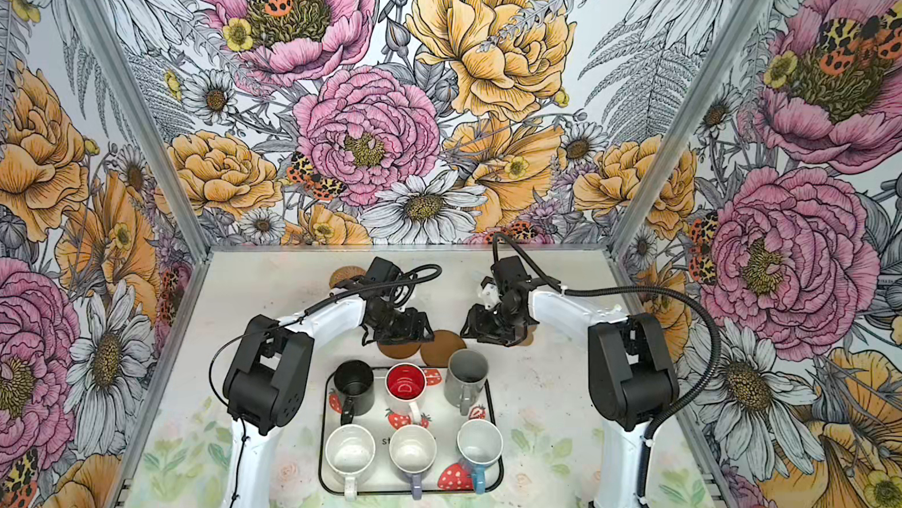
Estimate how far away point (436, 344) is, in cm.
103.3
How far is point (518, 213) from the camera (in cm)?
120.9
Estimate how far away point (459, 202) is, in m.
1.180
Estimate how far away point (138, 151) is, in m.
0.992
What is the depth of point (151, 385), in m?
1.023
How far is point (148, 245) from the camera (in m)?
1.023
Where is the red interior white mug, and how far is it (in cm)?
(405, 383), 94.9 cm
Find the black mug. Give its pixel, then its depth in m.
(354, 381), 0.933 m
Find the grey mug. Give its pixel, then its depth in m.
(463, 382), 0.841 m
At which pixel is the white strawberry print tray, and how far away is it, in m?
(443, 419), 0.929 m
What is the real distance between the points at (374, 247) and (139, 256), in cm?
60.7
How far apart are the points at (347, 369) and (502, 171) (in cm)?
62.4
